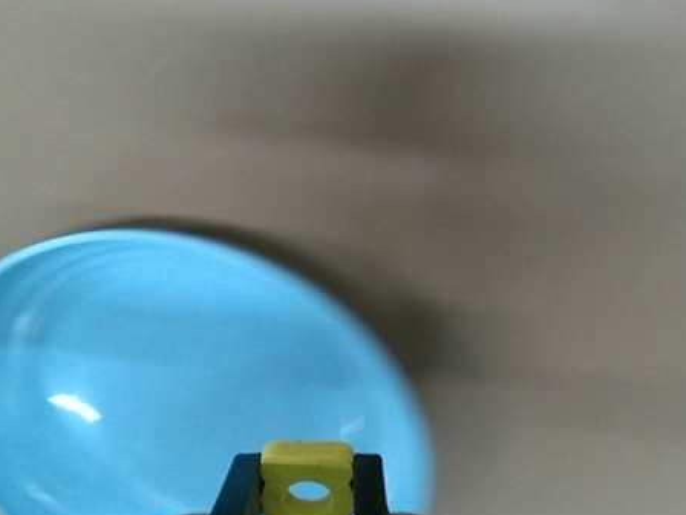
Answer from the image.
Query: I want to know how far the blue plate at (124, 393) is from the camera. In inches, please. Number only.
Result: 9.9
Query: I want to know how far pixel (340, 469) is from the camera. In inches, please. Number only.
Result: 5.8
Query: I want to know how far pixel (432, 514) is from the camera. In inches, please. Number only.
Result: 10.4
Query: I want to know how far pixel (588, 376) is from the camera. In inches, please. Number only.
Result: 8.8
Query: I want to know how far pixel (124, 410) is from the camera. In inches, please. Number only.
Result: 10.1
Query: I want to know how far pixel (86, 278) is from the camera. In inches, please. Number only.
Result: 8.9
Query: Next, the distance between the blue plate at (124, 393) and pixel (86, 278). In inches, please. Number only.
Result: 2.2
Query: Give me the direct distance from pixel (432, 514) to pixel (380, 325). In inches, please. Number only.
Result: 4.0
